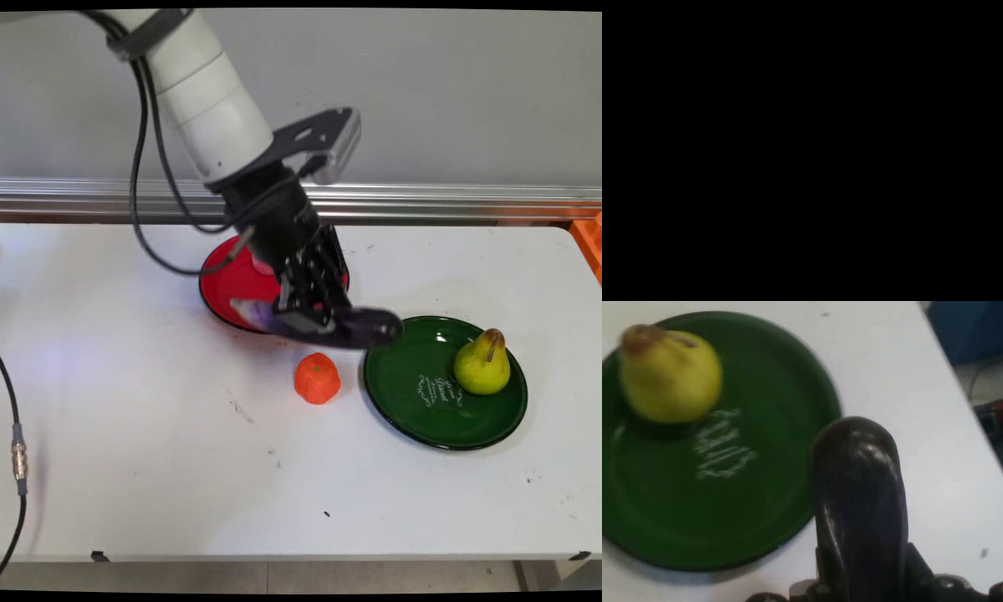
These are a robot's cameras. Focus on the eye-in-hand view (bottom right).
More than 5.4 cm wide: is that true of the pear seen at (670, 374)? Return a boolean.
True
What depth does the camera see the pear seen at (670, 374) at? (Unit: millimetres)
Approximately 364 mm.
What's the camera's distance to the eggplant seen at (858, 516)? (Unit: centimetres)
It's roughly 16.1 cm from the lens.
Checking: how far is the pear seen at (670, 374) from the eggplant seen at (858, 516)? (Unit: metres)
approx 0.251 m
